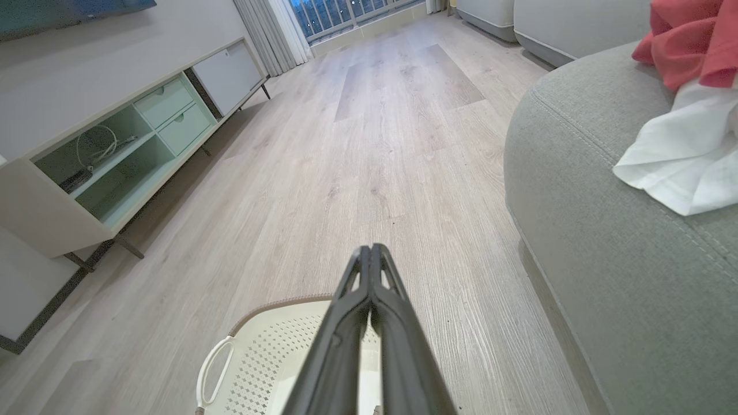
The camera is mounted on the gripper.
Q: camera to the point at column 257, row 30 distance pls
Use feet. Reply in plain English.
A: Seen from the camera, the point at column 257, row 30 lies at a depth of 10.6 feet.
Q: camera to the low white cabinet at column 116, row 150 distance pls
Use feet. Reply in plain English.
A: Seen from the camera, the low white cabinet at column 116, row 150 lies at a depth of 4.2 feet.
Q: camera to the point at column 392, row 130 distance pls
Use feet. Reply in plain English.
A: Seen from the camera, the point at column 392, row 130 lies at a depth of 4.3 feet.
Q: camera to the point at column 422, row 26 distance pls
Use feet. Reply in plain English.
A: Seen from the camera, the point at column 422, row 26 lies at a depth of 9.4 feet.
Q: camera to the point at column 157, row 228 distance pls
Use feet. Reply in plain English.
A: Seen from the camera, the point at column 157, row 228 lies at a depth of 4.6 feet.
